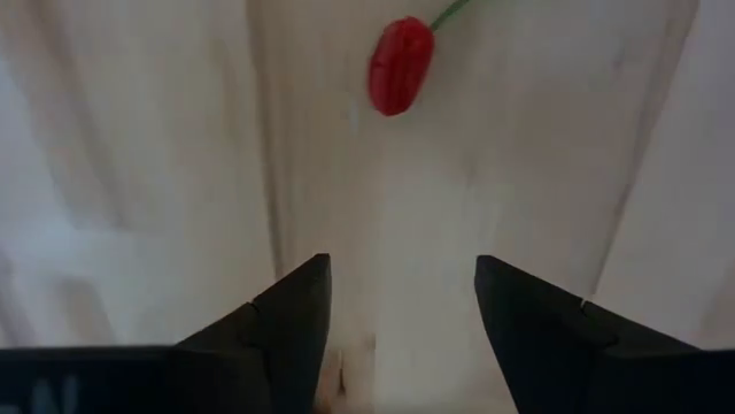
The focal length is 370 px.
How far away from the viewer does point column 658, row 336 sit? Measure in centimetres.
6.1 centimetres

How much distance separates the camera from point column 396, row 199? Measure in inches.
6.0 inches

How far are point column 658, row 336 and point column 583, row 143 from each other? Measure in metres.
0.093 metres

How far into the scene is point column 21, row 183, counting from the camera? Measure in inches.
6.4 inches

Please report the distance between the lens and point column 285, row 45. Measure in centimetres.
13.0 centimetres

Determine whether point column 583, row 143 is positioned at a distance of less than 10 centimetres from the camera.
Nope

